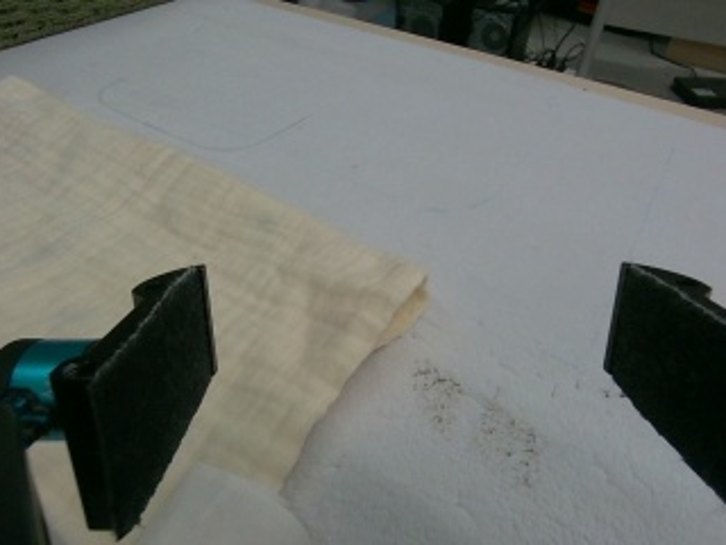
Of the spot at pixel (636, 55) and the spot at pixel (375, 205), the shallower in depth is the spot at pixel (375, 205).
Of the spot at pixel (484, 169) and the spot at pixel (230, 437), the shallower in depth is the spot at pixel (230, 437).
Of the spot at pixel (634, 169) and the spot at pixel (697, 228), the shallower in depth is the spot at pixel (697, 228).
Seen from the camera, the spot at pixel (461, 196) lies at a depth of 26.1 centimeters.
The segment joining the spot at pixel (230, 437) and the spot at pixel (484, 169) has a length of 20.0 centimeters.
